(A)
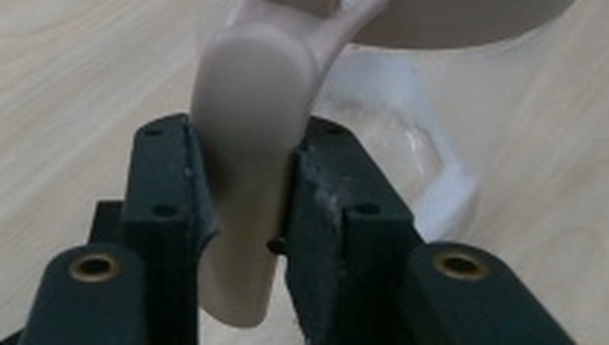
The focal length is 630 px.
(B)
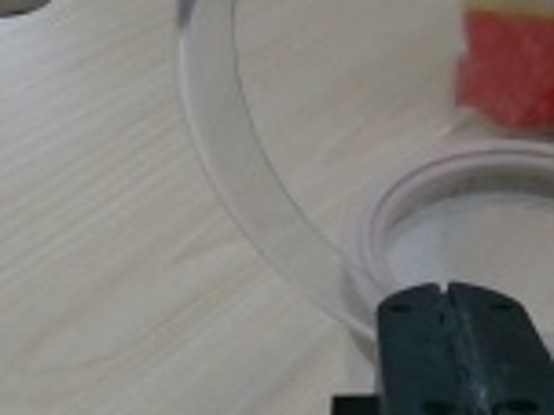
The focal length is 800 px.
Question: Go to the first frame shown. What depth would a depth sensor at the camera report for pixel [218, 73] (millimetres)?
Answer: 76 millimetres.

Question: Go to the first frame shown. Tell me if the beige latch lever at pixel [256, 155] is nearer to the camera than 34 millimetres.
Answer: Nope.

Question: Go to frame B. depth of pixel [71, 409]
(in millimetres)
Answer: 258 millimetres.

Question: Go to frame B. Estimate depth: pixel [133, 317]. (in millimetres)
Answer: 290 millimetres.

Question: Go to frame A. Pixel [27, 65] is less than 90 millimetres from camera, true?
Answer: Nope.

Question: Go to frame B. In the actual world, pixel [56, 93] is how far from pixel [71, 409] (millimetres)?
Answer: 208 millimetres.

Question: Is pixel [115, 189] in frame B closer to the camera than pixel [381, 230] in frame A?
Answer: Nope.

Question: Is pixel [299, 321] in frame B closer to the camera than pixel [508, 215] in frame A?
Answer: Nope.

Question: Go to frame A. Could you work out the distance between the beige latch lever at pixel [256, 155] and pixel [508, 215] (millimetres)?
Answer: 123 millimetres.

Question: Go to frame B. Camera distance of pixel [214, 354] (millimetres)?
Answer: 273 millimetres.

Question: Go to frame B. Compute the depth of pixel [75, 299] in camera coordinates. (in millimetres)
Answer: 300 millimetres.

